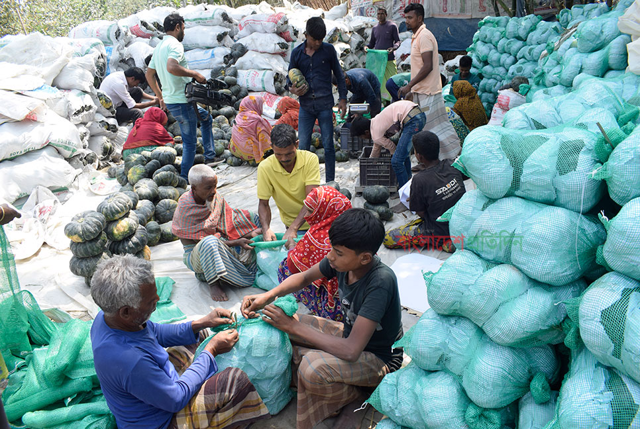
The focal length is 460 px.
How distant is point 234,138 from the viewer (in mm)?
6781

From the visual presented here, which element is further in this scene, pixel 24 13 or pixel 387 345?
pixel 24 13

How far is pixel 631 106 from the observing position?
224 centimetres

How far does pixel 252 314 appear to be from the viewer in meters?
2.54

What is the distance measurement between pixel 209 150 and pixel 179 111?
1036 millimetres

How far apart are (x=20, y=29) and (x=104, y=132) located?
895 cm

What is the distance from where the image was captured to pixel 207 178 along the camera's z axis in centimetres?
367

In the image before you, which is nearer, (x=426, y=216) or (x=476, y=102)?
(x=426, y=216)

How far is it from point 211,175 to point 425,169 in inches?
76.2

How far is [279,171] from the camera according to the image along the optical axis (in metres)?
3.86

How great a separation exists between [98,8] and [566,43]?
17860 mm

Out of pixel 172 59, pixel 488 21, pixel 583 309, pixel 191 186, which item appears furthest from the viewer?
pixel 488 21

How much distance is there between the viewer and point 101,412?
7.67ft

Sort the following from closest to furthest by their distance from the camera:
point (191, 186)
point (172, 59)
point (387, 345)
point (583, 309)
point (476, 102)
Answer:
point (583, 309), point (387, 345), point (191, 186), point (172, 59), point (476, 102)

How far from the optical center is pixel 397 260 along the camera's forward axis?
4.17m

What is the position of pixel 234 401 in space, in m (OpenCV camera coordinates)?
(-0.42, 0.92, 2.26)

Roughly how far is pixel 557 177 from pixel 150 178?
511cm

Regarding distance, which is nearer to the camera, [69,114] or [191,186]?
[191,186]

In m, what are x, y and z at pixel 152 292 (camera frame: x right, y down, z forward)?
(-0.72, 0.34, 1.98)

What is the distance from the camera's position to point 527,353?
1850mm

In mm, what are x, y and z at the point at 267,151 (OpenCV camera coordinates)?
(-799, -962, 7059)

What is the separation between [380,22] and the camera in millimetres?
9867

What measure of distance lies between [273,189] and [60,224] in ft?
8.92
